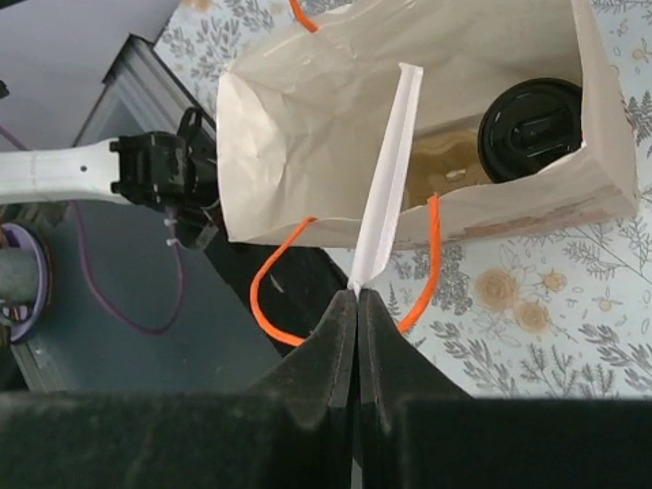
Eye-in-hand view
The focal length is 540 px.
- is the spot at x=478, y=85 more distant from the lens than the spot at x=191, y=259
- no
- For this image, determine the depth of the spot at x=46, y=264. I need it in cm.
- The depth is 89.7 cm.
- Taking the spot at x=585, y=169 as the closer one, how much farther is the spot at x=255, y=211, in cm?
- The spot at x=255, y=211 is farther by 10.1 cm.
